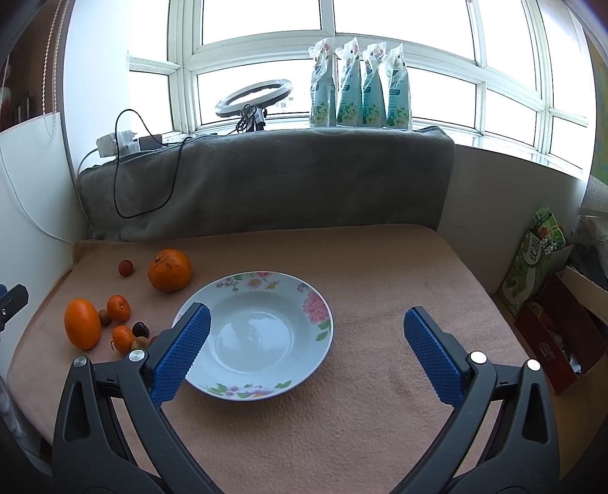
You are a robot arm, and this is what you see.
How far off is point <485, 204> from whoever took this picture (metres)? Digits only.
0.409
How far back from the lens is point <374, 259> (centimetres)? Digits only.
35.9
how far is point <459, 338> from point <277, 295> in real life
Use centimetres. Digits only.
23.3
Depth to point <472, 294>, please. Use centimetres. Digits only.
26.9
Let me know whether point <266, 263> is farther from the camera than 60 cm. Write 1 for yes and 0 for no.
0
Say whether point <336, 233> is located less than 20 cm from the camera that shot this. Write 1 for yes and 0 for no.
0
